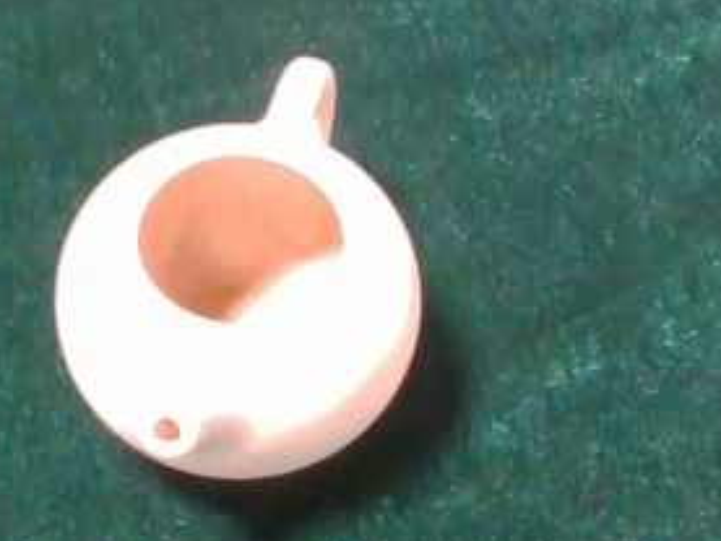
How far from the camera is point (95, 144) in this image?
1.437ft

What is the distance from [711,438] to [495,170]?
0.310 feet

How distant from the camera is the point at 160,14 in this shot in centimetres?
46.3

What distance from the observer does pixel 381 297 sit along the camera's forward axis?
1.203 ft

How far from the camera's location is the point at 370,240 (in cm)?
37.2

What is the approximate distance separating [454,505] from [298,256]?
0.074 m

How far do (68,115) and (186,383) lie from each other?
12.6cm

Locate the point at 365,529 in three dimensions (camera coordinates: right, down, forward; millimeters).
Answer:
(1, 64, 387)

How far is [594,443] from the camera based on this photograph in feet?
1.322

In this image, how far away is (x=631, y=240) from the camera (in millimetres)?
434

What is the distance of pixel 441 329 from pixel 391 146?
0.193ft

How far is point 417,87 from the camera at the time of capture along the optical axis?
0.455m

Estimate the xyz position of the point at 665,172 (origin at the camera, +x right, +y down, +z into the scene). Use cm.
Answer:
(8.4, -2.7, 44.6)

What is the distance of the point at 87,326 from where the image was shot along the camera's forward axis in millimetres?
356

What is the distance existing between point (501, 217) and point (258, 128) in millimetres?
86

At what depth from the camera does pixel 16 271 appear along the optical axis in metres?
0.416

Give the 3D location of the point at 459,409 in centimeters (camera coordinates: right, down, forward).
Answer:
(2.5, 3.6, 40.5)

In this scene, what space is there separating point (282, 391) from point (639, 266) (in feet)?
0.407
